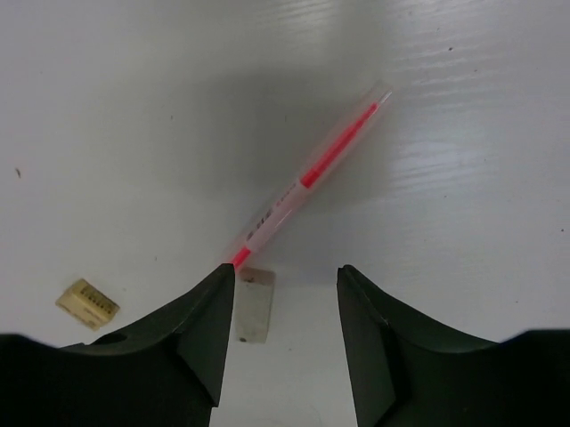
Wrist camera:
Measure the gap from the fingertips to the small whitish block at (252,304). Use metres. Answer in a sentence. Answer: Measured at the fingertips, my distance to the small whitish block at (252,304) is 0.061 m.
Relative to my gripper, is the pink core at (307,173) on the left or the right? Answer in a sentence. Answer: The side of the gripper that the pink core at (307,173) is on is the right.
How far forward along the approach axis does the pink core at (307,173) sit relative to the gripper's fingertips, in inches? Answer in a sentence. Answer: Depth-wise, along the approach, the pink core at (307,173) lies in front of the fingers by 1.4 in.
